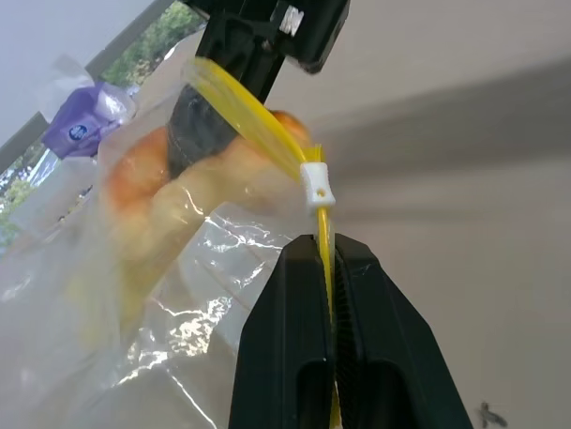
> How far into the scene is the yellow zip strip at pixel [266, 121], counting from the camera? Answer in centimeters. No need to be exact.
Around 10 centimeters.
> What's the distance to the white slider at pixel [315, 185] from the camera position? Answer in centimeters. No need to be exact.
Estimated at 9 centimeters.
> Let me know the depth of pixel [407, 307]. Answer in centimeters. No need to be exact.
Depth: 7 centimeters.
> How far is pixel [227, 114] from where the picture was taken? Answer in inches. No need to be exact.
Approximately 5 inches.
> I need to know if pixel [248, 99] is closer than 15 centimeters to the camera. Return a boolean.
true
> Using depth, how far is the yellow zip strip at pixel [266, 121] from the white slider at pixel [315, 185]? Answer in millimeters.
Estimated: 26 millimeters.
